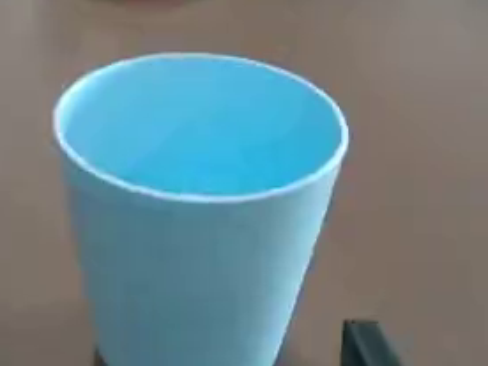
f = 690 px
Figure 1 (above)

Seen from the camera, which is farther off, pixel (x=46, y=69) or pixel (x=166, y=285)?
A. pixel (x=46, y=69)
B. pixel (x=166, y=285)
A. pixel (x=46, y=69)
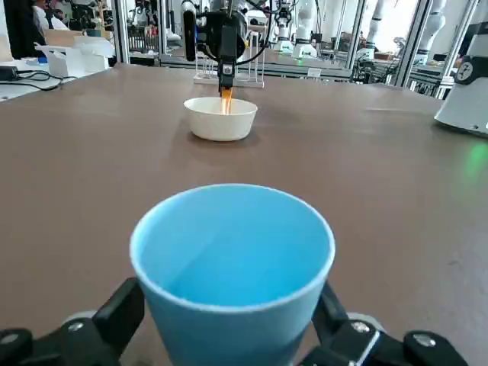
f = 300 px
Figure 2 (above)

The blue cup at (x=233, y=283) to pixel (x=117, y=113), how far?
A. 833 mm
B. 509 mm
B. 509 mm
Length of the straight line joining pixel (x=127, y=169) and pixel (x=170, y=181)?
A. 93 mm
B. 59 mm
B. 59 mm
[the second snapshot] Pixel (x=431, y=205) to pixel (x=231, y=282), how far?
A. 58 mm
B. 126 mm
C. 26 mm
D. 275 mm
D. 275 mm
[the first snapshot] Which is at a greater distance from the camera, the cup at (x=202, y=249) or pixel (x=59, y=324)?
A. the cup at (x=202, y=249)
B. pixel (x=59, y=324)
B. pixel (x=59, y=324)
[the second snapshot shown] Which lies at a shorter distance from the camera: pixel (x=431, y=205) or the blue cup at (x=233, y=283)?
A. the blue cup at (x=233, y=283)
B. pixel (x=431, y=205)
A. the blue cup at (x=233, y=283)
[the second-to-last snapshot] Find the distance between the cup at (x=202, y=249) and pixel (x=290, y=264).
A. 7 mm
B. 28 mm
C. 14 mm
B. 28 mm
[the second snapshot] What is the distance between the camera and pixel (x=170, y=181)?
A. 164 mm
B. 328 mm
B. 328 mm
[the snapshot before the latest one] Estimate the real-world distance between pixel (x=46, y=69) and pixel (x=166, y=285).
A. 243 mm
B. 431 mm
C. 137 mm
A. 243 mm
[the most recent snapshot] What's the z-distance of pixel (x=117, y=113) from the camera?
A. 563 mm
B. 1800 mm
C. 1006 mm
A. 563 mm
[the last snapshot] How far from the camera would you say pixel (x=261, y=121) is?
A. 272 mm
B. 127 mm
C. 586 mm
C. 586 mm
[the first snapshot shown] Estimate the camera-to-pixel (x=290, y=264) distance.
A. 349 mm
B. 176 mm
B. 176 mm
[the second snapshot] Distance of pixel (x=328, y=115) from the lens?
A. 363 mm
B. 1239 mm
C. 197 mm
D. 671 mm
D. 671 mm
